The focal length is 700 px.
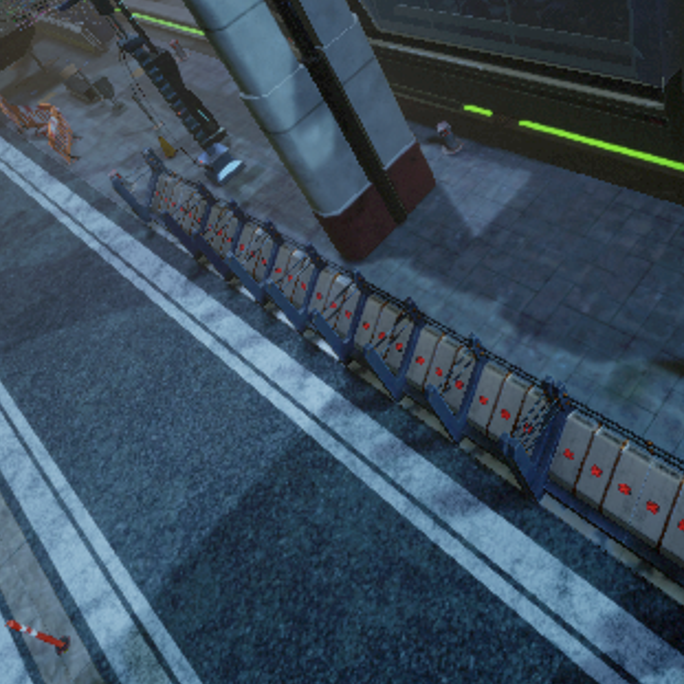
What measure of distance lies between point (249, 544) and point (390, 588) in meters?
2.18

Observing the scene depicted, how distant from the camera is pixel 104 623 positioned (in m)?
10.7

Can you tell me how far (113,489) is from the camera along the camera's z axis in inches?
471

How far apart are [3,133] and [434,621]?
2037 centimetres

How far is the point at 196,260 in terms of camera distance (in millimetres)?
14546

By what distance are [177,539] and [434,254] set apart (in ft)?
18.4

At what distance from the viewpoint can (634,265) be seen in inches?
388

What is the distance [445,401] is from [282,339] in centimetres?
355

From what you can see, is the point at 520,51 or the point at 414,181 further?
the point at 414,181

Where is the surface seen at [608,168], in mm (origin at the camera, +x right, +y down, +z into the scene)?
(5091, -3316, 12504)

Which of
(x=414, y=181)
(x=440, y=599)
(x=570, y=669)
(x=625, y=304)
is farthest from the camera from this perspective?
(x=414, y=181)

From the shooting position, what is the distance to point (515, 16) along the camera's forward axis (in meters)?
12.3

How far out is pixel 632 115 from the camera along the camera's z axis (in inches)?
373

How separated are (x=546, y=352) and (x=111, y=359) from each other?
26.3ft

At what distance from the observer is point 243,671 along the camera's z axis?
9365 millimetres

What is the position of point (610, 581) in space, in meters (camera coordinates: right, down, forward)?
(2.95, 2.53, 7.88)

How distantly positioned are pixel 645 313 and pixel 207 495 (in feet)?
22.0

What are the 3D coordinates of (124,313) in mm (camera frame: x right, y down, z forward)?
(-4028, -720, 14508)

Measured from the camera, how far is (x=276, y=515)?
10.3m

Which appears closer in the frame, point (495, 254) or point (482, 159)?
point (495, 254)

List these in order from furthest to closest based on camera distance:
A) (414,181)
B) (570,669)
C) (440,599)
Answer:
1. (414,181)
2. (440,599)
3. (570,669)

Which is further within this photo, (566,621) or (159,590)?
(159,590)

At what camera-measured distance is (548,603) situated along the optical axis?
26.5 ft
